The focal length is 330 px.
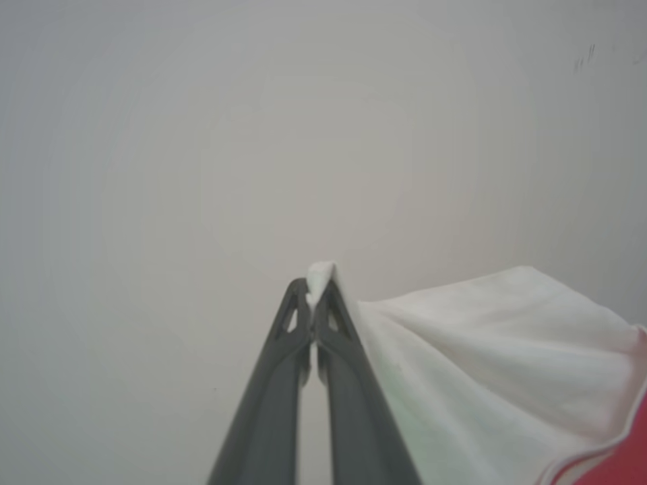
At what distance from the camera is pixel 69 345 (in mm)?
369

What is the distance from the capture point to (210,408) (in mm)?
367

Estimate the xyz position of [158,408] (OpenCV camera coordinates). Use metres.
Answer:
(-0.188, 0.189, 0.371)

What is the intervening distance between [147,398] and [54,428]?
12.1 centimetres

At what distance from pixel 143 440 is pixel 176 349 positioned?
0.114 m

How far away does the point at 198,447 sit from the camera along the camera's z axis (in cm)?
36.7

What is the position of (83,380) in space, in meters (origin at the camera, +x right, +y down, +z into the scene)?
(-0.275, 0.160, 0.369)

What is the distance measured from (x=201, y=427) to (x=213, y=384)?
0.048m

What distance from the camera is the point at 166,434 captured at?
0.368m

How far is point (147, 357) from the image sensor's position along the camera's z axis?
0.372 meters

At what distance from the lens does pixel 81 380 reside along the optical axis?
1.209ft

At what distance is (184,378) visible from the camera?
37.1 cm

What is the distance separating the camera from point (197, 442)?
36.6cm

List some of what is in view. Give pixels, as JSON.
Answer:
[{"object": "white sleeve", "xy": [493, 364]}, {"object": "pale wall", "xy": [155, 169]}]
